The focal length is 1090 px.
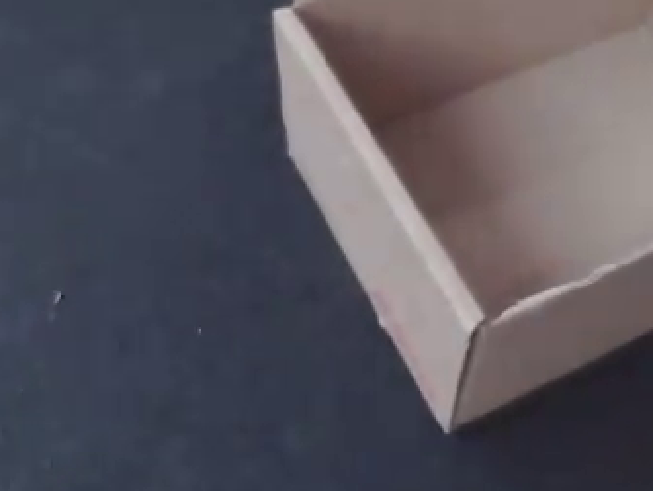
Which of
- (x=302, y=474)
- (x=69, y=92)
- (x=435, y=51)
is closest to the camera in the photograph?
(x=302, y=474)

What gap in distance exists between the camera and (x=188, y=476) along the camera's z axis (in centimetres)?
35.6

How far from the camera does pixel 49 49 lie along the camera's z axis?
444 mm

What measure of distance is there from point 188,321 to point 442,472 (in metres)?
0.104

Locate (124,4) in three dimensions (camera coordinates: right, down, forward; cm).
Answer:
(-8.8, -10.5, 45.5)

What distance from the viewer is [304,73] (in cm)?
33.5

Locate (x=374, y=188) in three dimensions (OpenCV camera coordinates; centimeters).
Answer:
(1.4, -1.7, 31.6)

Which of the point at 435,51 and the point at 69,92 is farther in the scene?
the point at 69,92

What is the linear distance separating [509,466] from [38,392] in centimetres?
16.7

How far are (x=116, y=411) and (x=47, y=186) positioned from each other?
0.099 meters

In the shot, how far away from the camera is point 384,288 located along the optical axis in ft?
1.177

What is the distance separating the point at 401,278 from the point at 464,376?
0.120 ft

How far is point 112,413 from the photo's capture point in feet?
1.205

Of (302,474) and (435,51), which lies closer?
(302,474)

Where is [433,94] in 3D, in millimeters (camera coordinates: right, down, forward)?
(41, -59, 416)

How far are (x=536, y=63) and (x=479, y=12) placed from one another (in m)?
0.057

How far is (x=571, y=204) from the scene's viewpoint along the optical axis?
1.316 ft

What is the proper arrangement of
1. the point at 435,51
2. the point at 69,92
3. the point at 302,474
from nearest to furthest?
the point at 302,474, the point at 435,51, the point at 69,92

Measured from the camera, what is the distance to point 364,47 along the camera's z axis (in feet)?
1.220

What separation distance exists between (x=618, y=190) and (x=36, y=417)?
0.233m

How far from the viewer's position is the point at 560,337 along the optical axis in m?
0.326

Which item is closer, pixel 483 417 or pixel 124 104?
pixel 483 417

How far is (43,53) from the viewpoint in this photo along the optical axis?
44.3 centimetres
